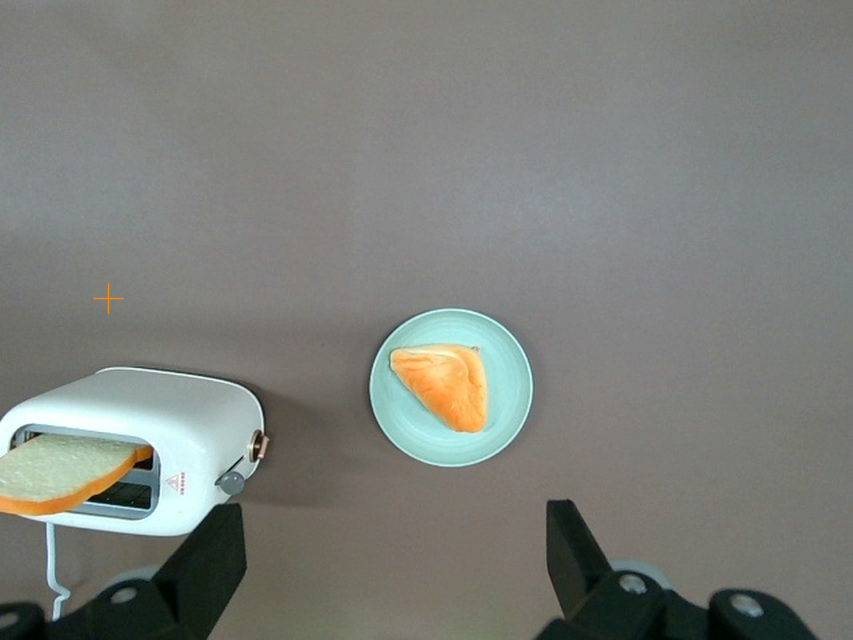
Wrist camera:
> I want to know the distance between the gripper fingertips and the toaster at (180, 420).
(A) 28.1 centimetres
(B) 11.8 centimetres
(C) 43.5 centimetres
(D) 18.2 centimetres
C
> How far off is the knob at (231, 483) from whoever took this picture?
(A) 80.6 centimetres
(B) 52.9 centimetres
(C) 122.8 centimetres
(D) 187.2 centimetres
B
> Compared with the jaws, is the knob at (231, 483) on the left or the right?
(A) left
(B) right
A
